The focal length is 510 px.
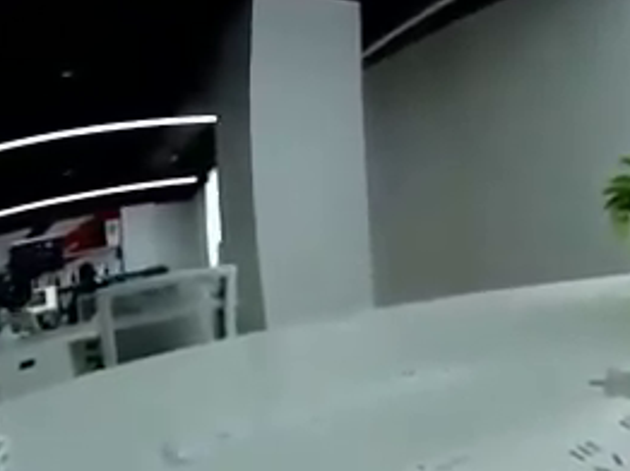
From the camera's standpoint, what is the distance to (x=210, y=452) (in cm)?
33.7

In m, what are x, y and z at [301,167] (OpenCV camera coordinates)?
(-0.086, -0.386, 2.876)

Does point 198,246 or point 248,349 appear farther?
point 198,246

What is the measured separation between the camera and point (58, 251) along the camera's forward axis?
15.536ft

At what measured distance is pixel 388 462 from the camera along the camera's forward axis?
273 mm

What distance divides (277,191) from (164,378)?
2.224m

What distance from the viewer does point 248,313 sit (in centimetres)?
289.3

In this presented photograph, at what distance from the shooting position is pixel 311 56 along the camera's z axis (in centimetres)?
292.3

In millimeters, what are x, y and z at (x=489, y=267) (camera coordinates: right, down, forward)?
(1013, 175, 2874)

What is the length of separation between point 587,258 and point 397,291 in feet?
5.021

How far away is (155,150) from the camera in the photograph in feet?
17.132

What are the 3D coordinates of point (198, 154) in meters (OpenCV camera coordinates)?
(-1.228, -0.876, 5.208)

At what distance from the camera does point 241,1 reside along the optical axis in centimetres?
295.8

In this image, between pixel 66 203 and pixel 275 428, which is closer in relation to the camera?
pixel 275 428

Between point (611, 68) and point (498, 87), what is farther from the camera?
point (498, 87)

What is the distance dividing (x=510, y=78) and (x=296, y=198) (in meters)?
1.377

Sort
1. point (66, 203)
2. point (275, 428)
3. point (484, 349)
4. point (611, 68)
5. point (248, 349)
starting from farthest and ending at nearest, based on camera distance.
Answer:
point (66, 203) > point (611, 68) > point (248, 349) > point (484, 349) > point (275, 428)

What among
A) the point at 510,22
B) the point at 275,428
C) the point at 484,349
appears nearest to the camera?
the point at 275,428

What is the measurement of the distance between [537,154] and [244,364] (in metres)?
2.388

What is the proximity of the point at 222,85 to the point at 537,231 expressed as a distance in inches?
82.73

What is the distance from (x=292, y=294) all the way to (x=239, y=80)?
1303mm

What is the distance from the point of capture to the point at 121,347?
1468 millimetres

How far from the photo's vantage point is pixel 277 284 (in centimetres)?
277.9
